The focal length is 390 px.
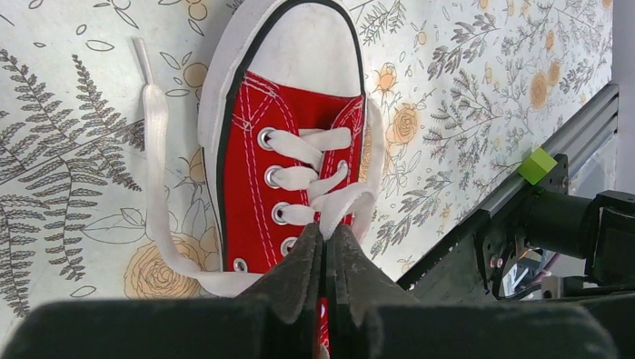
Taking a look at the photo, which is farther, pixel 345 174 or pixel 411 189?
pixel 411 189

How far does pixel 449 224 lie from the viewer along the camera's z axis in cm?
34.4

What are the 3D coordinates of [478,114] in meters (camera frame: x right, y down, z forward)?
(0.145, -0.059, 0.345)

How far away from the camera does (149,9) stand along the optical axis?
0.17 m

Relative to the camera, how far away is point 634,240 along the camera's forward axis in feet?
1.02

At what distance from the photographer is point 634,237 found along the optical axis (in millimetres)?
311

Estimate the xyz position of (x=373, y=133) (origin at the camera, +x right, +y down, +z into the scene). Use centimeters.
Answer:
(3.8, -3.1, 26.1)

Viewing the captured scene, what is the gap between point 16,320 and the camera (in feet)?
0.53

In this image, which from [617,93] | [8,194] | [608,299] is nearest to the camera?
[608,299]

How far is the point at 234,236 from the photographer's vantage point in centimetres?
17.9

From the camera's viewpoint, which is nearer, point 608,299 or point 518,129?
point 608,299

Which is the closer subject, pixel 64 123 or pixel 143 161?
pixel 64 123

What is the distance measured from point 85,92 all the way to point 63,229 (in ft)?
0.19

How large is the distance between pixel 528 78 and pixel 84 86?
1.298 feet

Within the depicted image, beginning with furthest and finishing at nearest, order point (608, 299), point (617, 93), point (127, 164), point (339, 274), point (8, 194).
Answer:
1. point (617, 93)
2. point (127, 164)
3. point (8, 194)
4. point (608, 299)
5. point (339, 274)

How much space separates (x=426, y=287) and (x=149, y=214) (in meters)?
0.24

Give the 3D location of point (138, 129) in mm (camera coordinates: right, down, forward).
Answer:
(-80, -22, 179)

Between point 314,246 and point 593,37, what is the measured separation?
1.823 feet

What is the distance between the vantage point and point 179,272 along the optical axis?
0.19m

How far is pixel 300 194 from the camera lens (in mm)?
175

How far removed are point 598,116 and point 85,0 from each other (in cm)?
61.8

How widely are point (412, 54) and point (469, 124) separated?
9.7cm

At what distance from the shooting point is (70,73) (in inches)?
6.33
